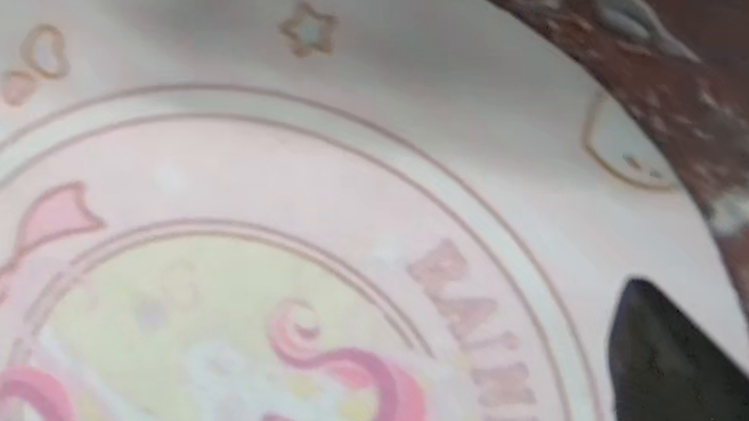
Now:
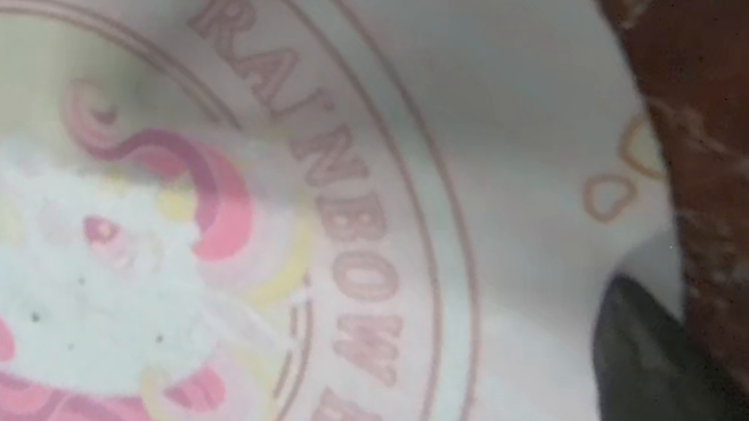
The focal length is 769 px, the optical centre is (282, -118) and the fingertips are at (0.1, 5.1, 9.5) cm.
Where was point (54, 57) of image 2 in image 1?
[272, 280]
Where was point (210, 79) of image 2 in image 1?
[414, 314]
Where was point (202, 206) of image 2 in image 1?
[380, 414]
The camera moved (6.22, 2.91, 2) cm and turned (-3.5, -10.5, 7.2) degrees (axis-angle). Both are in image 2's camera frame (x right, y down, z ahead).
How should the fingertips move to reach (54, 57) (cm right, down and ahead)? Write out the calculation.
Match in image 1: (272, 280)
Lens distortion: small
With the camera's turn undone = (272, 280) rotated by (3.5, 10.5, -7.2) degrees = (459, 219)
Disparity in x = 459 - 54 = 405 px
Pixels from centre = 459 - 282 = 177 px
Depth = (focal length * move right - pixels from centre * move ahead) / disparity = (769 * 6.22 - 177 * 2) / 405 = (4783.18 - 354) / 405 = 4429.18 / 405 = 10.9 cm
Right of the camera ≈ -3.2 cm
Down from the camera ≈ 2.3 cm
From the fingertips = (right, down, depth) - fingertips = (-3.2, 2.3, 10.9) - (0.1, 5.1, 9.5) = (-3.3, -2.8, 1.4) cm
Between the fingers? no
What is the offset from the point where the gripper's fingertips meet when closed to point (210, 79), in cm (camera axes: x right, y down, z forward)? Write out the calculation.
Match in image 1: (414, 314)
Lens distortion: small
With the camera's turn undone = (414, 314) rotated by (3.5, 10.5, -7.2) degrees = (611, 247)
Disparity in x = 611 - 210 = 401 px
Pixels from centre = 611 - 282 = 329 px
Depth = (focal length * move right - pixels from centre * move ahead) / disparity = (769 * 6.22 - 329 * 2) / 401 = (4783.18 - 658) / 401 = 4125.18 / 401 = 10.3 cm
Right of the camera = (x - centre x) * depth / focal length = (210 - 282) * 10.3 / 769 = -1.0 cm
Down from the camera = (y - centre y) * depth / focal length = (79 - (-118)) * 10.3 / 769 = 2.6 cm
From the fingertips = (right, down, depth) - fingertips = (-1.0, 2.6, 10.3) - (0.1, 5.1, 9.5) = (-1.1, -2.5, 0.8) cm
Between the fingers? no
